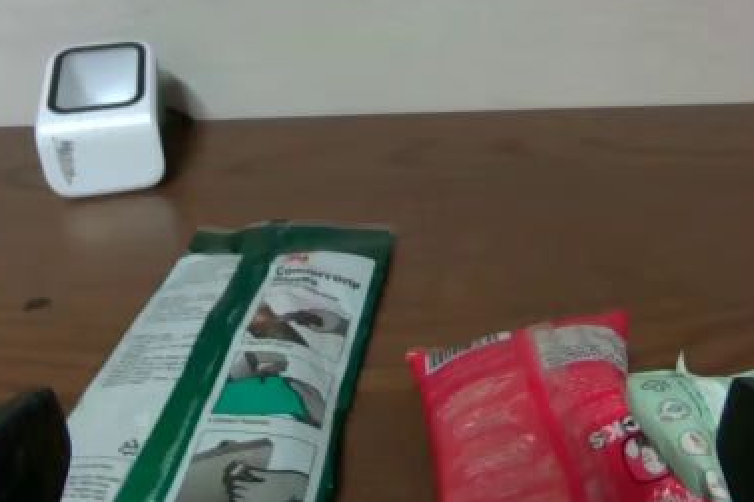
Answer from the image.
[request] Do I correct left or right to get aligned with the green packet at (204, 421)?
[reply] left
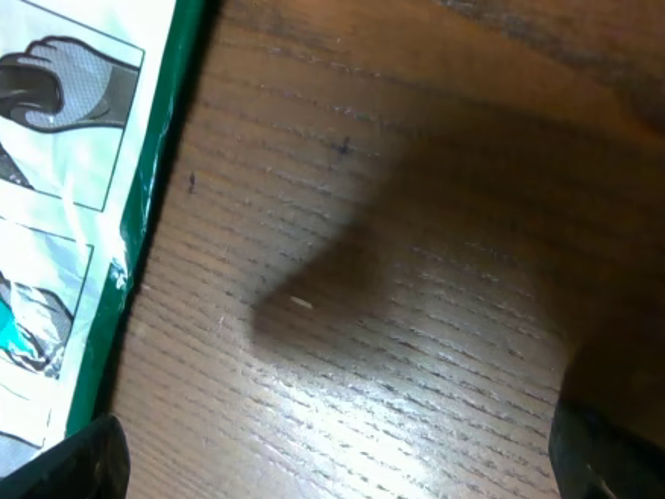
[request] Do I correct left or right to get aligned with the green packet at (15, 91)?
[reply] left
